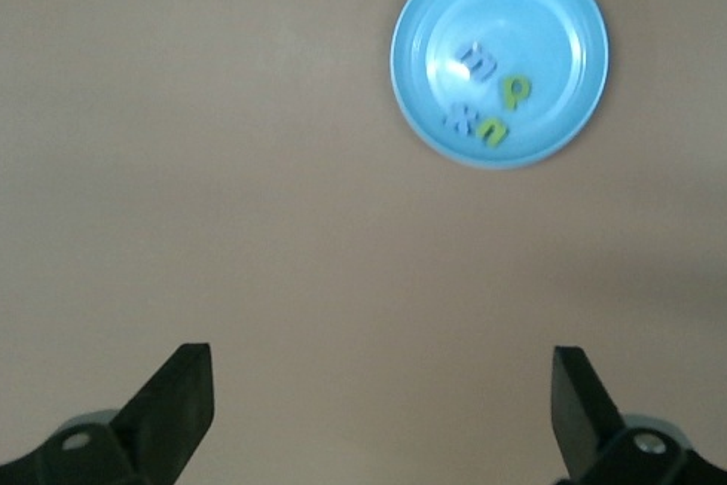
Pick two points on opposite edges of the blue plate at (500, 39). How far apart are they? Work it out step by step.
Physical span ≈ 19.8 cm
Edges: (391, 57), (607, 57)
Apparent span = 607 - 391 = 216 px
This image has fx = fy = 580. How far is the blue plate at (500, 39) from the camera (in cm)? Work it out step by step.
Depth = focal length · physical span / apparent span = 580 · 19.8 / 216 = 53.2 cm
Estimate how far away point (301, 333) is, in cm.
60.5
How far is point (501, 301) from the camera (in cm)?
56.8
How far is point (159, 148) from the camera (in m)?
0.615
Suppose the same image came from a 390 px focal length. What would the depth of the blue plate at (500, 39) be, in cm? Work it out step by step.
Depth = focal length · physical span / apparent span = 390 · 19.8 / 216 = 35.8 cm
